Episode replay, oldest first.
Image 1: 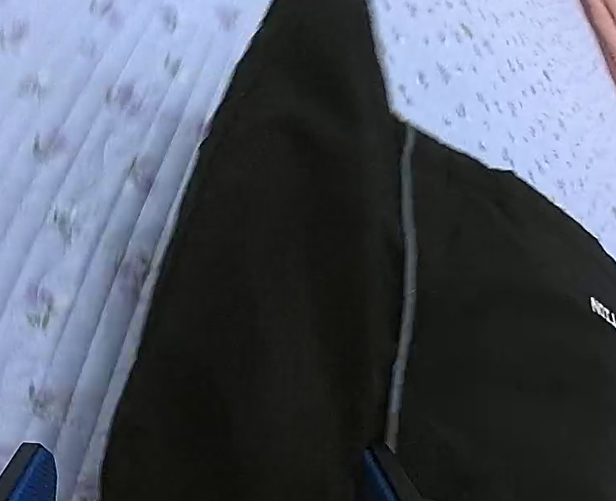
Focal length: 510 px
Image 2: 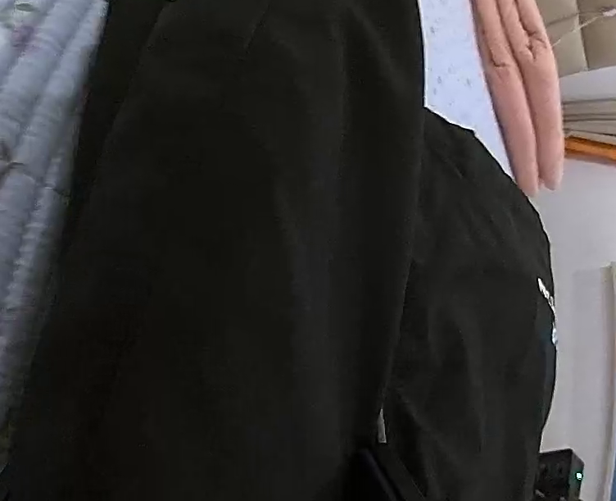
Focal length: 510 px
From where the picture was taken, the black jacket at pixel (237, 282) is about 9.0 centimeters away.
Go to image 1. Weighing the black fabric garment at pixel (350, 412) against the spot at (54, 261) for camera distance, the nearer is the black fabric garment at pixel (350, 412).
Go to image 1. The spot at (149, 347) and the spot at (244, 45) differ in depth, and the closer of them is the spot at (149, 347).
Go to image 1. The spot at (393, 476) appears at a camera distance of 10.1 centimeters.
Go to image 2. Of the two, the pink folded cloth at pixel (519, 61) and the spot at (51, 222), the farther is the pink folded cloth at pixel (519, 61).
